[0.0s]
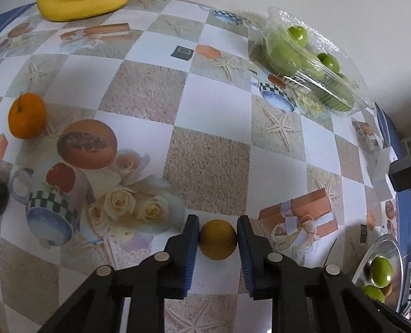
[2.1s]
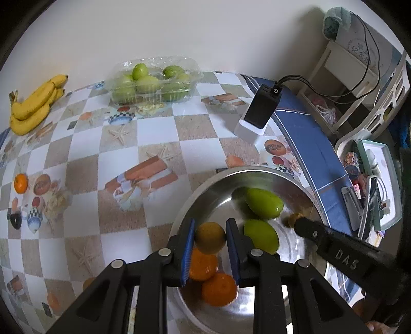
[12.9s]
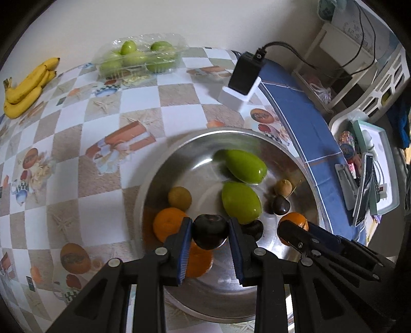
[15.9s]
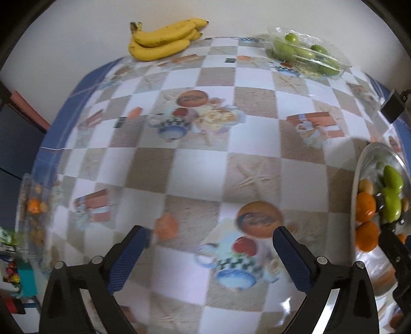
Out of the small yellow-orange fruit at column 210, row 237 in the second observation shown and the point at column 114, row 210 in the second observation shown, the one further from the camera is the point at column 114, row 210 in the second observation shown.
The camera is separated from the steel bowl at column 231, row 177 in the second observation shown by 19.9 cm.
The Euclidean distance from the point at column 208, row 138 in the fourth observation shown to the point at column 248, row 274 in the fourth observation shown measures 17.0 cm.
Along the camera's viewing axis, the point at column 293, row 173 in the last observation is 17.0 cm out.
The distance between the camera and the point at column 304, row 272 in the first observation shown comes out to 6.7 cm.
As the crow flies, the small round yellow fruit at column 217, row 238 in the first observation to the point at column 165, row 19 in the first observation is 26.4 cm.
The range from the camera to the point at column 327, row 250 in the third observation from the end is 7.6 cm.
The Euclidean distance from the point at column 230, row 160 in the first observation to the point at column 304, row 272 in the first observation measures 10.4 cm.
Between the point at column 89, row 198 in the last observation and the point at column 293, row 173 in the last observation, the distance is 30.0 cm.
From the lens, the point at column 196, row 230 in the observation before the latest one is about 11.3 cm away.
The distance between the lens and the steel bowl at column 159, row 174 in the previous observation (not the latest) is 15.8 cm.
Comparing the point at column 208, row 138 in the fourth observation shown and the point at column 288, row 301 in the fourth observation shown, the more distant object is the point at column 208, row 138 in the fourth observation shown.
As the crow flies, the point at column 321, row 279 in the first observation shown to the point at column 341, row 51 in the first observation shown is 36.6 cm.
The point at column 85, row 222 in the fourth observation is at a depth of 18.9 cm.
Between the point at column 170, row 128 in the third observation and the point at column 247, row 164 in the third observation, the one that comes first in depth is the point at column 247, row 164 in the third observation.
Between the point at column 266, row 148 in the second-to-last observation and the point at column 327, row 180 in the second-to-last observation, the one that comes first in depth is the point at column 266, row 148 in the second-to-last observation.
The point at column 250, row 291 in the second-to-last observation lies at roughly 15.7 cm from the camera.
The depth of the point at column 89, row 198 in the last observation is 20.2 cm.
